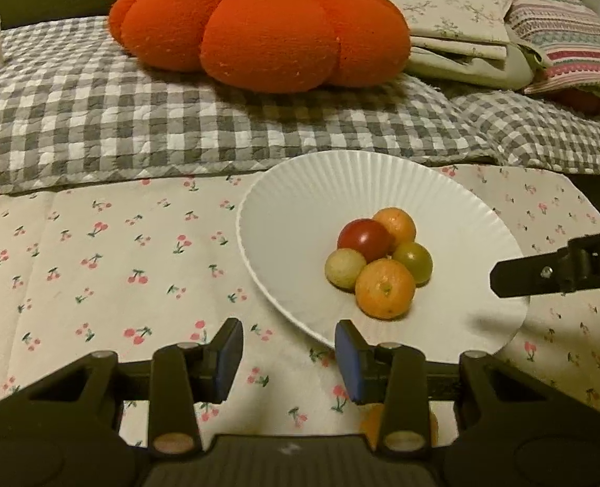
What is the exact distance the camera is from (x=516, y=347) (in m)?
0.246

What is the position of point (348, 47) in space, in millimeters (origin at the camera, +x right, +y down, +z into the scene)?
(48, -186, 338)

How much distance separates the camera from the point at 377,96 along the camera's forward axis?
41.7 cm

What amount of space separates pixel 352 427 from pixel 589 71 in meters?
0.682

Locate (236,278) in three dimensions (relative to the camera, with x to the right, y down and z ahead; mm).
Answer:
(-43, 24, 262)

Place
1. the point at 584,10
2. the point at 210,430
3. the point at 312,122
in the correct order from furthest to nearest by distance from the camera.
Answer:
1. the point at 584,10
2. the point at 312,122
3. the point at 210,430

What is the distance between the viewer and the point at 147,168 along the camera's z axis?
12.45 inches

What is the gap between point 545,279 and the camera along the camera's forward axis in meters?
0.147

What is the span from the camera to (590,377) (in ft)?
0.748

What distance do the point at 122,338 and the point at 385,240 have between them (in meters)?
0.184

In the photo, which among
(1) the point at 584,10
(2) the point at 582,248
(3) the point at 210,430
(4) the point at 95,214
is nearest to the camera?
(2) the point at 582,248

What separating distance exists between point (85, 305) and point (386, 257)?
209 mm

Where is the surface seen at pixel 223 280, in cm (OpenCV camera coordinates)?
(-5.1, 2.5, 25.7)

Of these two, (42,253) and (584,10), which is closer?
(42,253)

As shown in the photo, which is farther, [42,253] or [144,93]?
[144,93]

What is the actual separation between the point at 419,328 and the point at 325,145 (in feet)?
0.665

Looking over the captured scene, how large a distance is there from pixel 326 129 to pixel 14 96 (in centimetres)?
32.1

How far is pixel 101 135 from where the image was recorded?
11.97 inches

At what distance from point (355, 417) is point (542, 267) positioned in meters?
0.126

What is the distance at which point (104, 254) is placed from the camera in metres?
0.261

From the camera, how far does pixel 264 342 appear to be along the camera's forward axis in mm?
227

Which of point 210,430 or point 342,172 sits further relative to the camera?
point 342,172

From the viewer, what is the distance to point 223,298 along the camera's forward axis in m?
0.247
